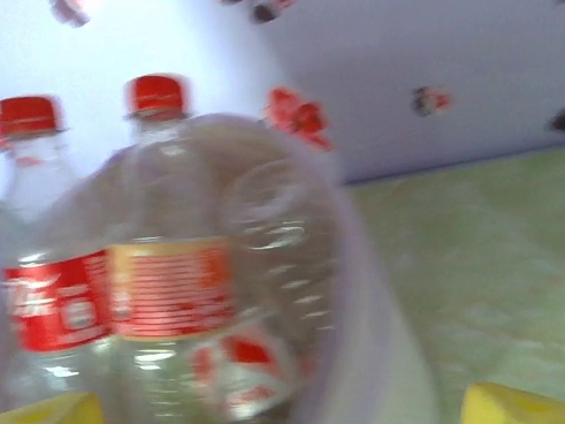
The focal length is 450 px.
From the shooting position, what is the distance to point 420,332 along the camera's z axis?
46.2 centimetres

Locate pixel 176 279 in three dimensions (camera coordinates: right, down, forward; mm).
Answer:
(-49, 31, 205)

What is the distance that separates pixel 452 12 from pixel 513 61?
8.5 centimetres

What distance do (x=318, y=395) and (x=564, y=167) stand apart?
43.7 cm

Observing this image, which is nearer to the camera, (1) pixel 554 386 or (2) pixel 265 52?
(1) pixel 554 386

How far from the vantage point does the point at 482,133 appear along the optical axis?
0.520m

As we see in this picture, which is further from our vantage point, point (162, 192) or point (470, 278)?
point (470, 278)

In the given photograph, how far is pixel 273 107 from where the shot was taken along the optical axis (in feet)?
1.733

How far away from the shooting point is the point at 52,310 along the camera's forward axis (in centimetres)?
21.9

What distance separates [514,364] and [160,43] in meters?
0.470

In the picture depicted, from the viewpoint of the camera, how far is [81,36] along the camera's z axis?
0.474 m

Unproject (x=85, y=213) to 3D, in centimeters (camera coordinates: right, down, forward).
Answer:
(-10.6, 0.1, 23.9)

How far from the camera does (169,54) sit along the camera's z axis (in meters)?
0.482

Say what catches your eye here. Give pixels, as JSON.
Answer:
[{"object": "bin", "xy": [391, 348]}]

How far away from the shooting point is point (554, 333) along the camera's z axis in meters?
0.408

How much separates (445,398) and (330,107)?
12.88 inches

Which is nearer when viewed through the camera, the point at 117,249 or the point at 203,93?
the point at 117,249

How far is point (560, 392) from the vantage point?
0.382m
